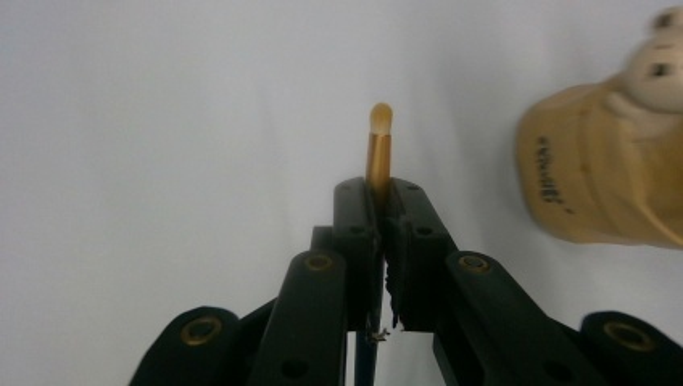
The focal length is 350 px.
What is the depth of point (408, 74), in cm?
21.0
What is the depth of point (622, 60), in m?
0.21
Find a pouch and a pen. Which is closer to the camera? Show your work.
Pouch: pixel (601, 171), depth ≈ 13.7 cm
Pen: pixel (379, 145), depth ≈ 9.8 cm
Depths: 9.8 < 13.7
Closer: pen
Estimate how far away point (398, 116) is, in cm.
20.7
